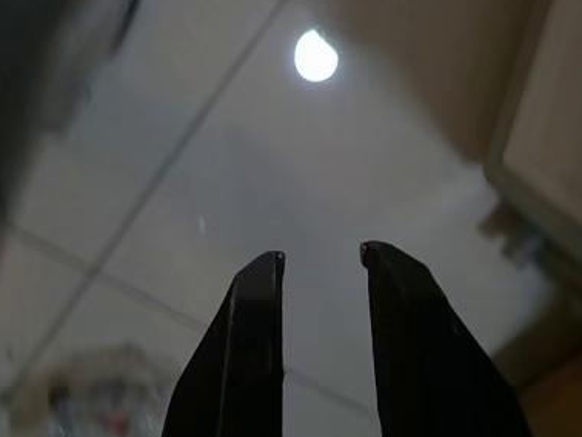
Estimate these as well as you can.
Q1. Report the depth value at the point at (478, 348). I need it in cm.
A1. about 8.4 cm

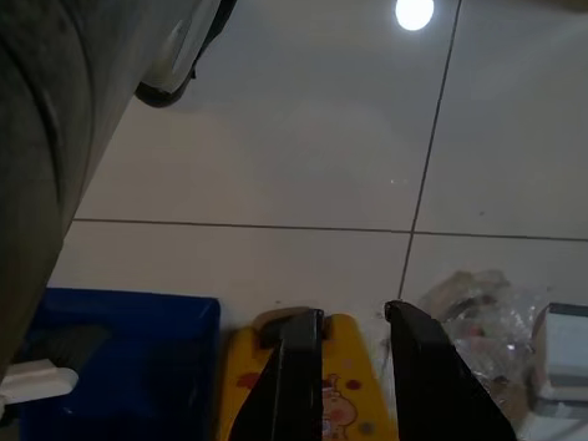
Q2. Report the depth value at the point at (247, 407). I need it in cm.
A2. about 7.9 cm

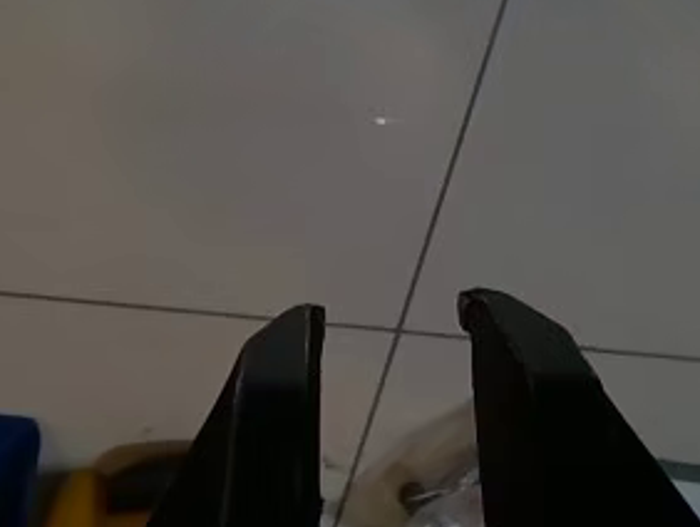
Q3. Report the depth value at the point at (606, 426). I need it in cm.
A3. about 8.6 cm

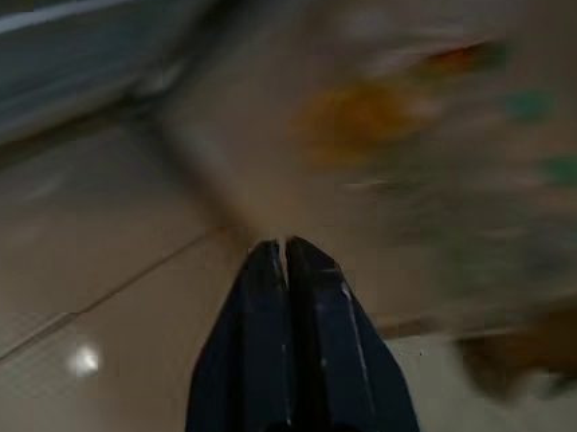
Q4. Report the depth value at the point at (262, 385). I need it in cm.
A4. about 7.2 cm

